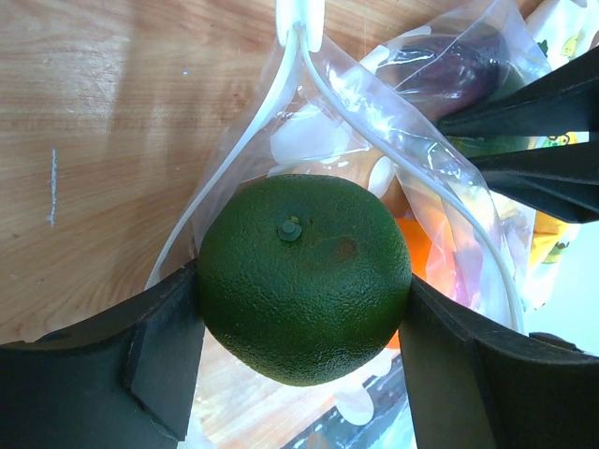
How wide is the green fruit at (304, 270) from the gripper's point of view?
To fit around the green fruit at (304, 270), the fingers should spread 6.8 centimeters.
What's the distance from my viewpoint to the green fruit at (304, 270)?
The green fruit at (304, 270) has a depth from the camera of 10.5 centimeters.
